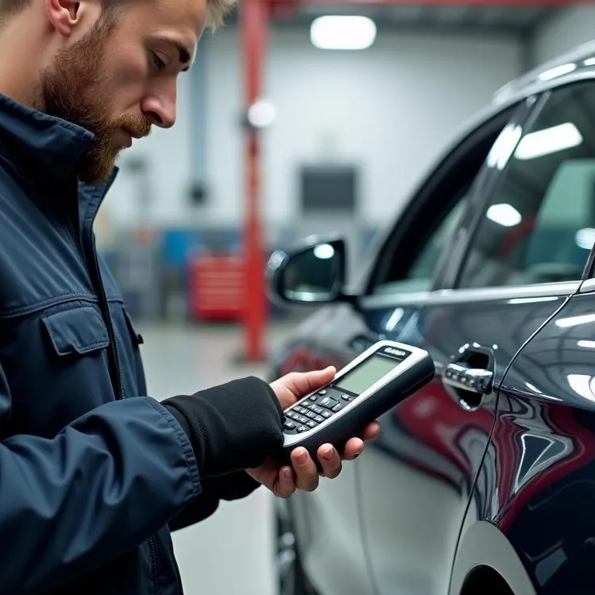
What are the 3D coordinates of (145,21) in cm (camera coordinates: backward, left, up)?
(-106, 19, 34)

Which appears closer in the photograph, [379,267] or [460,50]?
[379,267]

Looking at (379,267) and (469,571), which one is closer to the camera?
(469,571)

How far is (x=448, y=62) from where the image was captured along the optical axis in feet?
46.5

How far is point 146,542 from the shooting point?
1.10 m

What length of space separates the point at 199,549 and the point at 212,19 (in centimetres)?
258

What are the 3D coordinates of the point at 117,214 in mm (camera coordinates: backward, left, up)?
(-13796, 2910, 1345)

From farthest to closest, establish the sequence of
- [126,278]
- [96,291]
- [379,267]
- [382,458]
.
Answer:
[126,278], [379,267], [382,458], [96,291]

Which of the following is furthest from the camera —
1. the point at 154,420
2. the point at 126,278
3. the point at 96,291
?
the point at 126,278

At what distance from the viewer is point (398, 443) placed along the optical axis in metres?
1.53

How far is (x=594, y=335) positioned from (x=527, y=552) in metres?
0.27

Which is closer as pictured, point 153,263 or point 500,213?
point 500,213

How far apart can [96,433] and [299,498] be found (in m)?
1.51

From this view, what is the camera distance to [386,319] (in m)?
1.84

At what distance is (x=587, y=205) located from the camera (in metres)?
2.65

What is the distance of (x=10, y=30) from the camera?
103cm

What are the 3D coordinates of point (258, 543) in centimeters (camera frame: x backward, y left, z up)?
(-354, 16, -100)

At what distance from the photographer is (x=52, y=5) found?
39.4 inches

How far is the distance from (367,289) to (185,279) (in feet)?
37.3

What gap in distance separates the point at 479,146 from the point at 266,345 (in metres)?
7.63

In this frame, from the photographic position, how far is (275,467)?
1.14m

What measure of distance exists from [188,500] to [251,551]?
266cm

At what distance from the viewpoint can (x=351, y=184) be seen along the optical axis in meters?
13.8
